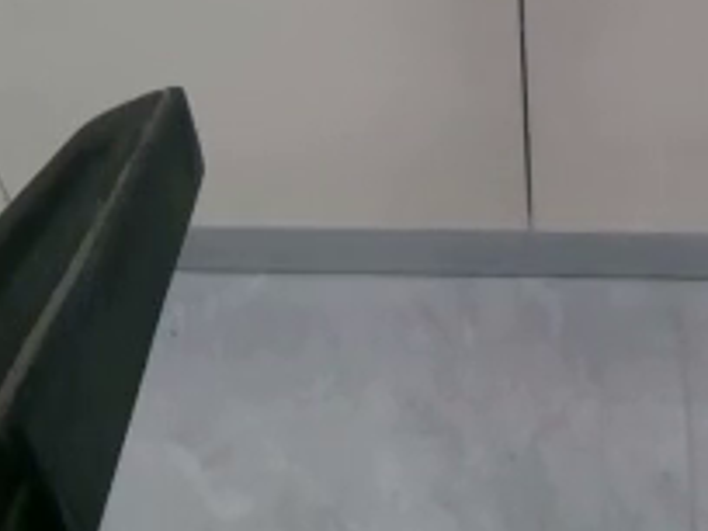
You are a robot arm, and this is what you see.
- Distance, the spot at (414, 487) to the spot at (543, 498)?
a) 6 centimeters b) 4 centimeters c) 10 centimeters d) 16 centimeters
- c
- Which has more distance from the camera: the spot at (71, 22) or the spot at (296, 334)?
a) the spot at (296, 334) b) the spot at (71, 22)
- a
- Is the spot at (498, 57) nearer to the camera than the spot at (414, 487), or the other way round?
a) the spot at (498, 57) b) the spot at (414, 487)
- a
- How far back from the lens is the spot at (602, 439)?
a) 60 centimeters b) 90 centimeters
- b
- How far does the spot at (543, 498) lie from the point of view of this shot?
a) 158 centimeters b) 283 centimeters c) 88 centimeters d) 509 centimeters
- c
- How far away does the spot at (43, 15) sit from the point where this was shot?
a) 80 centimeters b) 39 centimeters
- a
